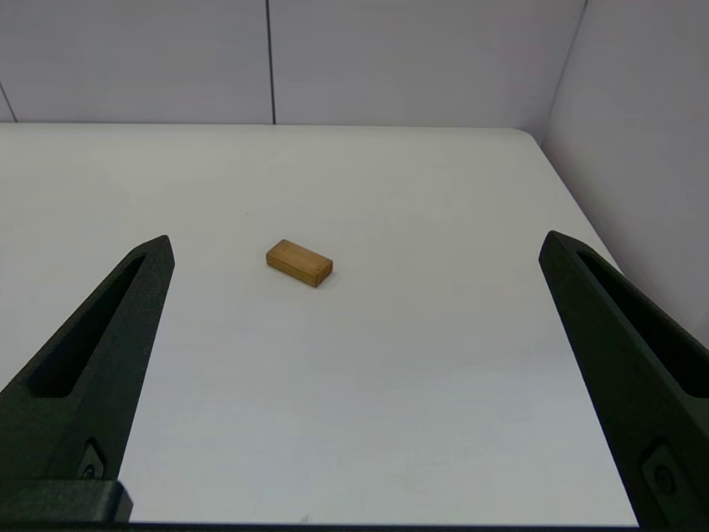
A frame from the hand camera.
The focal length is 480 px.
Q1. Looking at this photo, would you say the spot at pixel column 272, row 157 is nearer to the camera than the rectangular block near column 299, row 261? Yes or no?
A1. No.

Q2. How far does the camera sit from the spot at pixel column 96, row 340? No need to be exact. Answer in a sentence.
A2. The spot at pixel column 96, row 340 sits about 9 centimeters away.

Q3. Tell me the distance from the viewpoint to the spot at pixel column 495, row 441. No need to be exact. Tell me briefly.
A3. 33 centimeters, roughly.

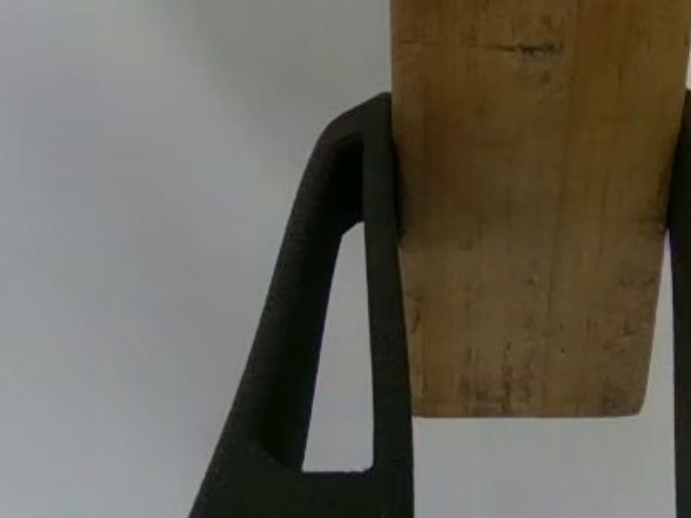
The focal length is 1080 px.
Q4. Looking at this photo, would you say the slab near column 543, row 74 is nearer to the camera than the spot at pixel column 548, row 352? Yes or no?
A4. Yes.

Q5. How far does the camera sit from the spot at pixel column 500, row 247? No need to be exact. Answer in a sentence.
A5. The spot at pixel column 500, row 247 sits about 14 centimeters away.

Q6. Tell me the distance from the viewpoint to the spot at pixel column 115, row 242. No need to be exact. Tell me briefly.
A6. 23 centimeters, roughly.

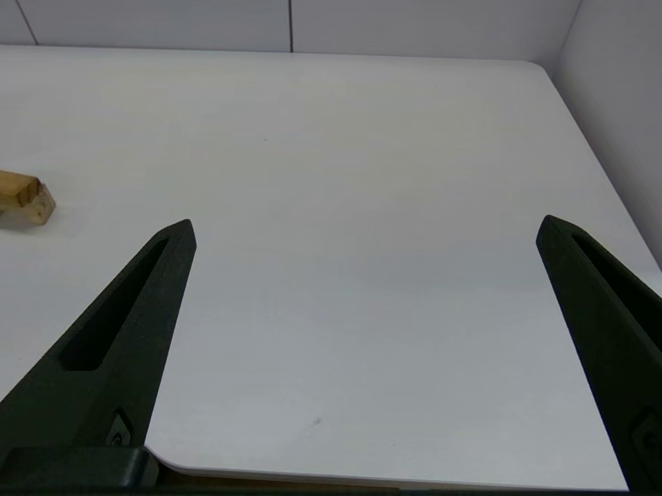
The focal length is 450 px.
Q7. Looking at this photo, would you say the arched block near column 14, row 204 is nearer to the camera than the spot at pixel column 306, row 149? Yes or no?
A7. Yes.

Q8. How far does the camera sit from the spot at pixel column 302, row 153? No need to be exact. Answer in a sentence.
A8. The spot at pixel column 302, row 153 sits about 51 centimeters away.

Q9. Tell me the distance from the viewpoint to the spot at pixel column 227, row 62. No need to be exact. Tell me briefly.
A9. 67 centimeters, roughly.

